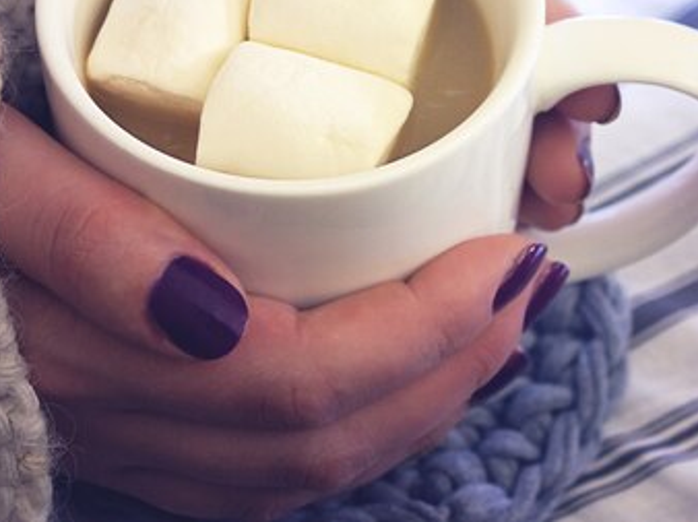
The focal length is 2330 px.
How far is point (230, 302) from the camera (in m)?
0.380
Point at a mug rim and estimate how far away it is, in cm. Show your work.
Position in the image: (250, 184)
Edge pixels: (36, 3), (544, 23)
Apparent size = √((544 - 36)² + (23 - 3)²) = 508 px
Physical size ≈ 8.3 cm
Depth = focal length · physical size / apparent size = 2330 · 8.3 / 508 = 38.1 cm
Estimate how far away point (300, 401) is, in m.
0.396
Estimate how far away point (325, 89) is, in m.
0.383
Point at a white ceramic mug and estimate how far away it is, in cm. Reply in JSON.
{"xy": [428, 178], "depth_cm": 37.2}
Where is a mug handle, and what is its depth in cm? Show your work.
Position in the image: (661, 69)
Edge pixels: (643, 17), (647, 254)
Apparent size = √((647 - 643)² + (254 - 17)²) = 237 px
Physical size ≈ 4.1 cm
Depth = focal length · physical size / apparent size = 2330 · 4.1 / 237 = 40.3 cm
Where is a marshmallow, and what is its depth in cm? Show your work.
Position in the image: (296, 116)
Edge pixels: (201, 114), (405, 118)
Apparent size = √((405 - 201)² + (118 - 114)²) = 204 px
Physical size ≈ 3.3 cm
Depth = focal length · physical size / apparent size = 2330 · 3.3 / 204 = 37.7 cm
